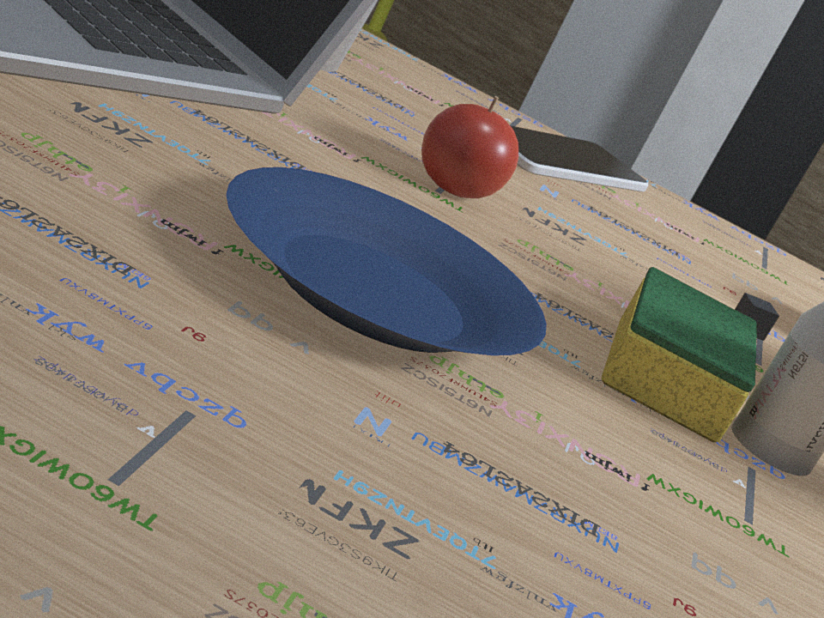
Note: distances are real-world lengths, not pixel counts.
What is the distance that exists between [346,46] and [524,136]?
155mm

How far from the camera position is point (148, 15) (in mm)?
871

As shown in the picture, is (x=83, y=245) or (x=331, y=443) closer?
(x=331, y=443)

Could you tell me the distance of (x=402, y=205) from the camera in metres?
0.739

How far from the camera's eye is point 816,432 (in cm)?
69.5

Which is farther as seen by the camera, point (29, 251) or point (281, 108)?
point (281, 108)

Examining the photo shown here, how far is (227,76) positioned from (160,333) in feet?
1.071

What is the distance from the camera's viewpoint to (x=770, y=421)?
27.55 inches

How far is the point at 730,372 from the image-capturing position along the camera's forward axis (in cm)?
68.2

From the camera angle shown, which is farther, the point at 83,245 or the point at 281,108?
the point at 281,108

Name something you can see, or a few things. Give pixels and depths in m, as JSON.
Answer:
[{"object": "plate", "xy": [384, 264], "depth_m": 0.702}, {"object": "sponge", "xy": [683, 355], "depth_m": 0.685}]

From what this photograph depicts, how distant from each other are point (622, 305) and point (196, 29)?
0.329m

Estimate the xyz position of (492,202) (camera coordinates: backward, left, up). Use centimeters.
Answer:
(-88.7, -5.2, 6.8)

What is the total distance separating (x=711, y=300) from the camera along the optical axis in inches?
30.38

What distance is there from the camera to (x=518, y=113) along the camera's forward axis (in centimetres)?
113.2

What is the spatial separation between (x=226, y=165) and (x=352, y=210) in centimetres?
7.5

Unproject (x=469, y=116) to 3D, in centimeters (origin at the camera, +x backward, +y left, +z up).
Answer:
(-83.9, -3.5, 11.8)

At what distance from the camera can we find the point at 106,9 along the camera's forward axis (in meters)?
0.845
